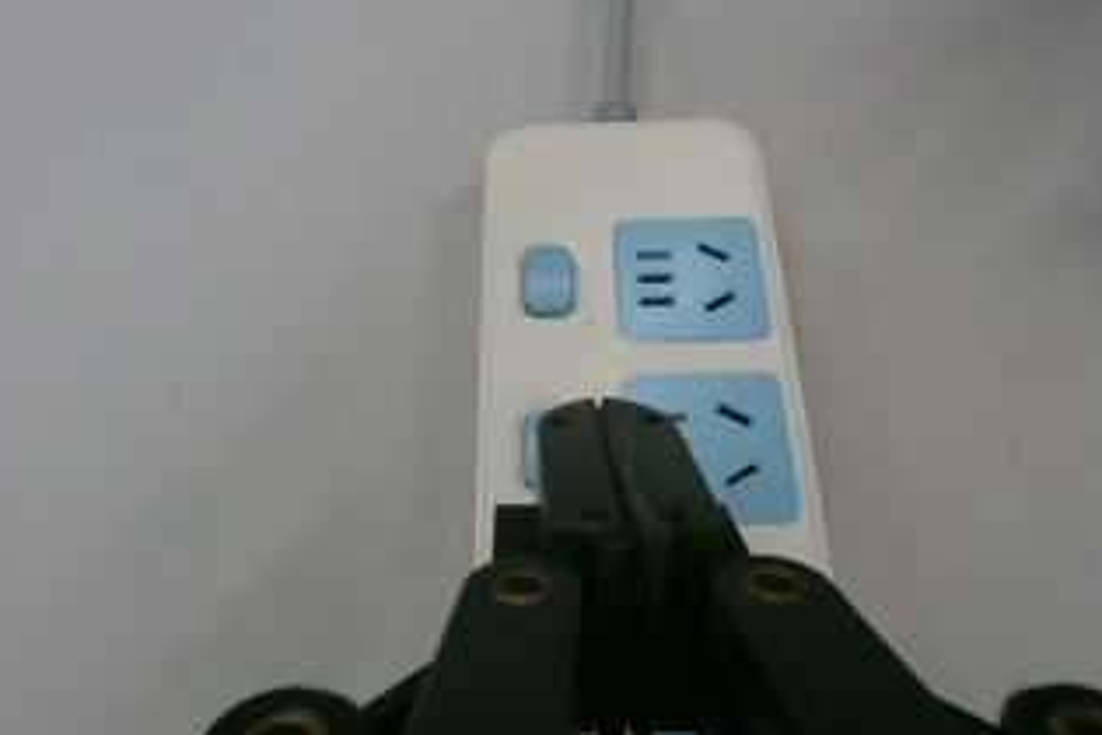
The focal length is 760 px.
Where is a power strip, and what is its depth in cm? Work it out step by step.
Location: (634, 292)
Opposite edges: (481, 348), (792, 348)
Span in pixels = 792 - 481 = 311 px
Real span ≈ 6.8 cm
Depth = focal length × real span / span in pixels = 760 × 6.8 / 311 = 16.6 cm
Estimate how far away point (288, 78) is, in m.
0.250
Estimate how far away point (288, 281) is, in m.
0.214
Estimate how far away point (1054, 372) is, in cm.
19.0
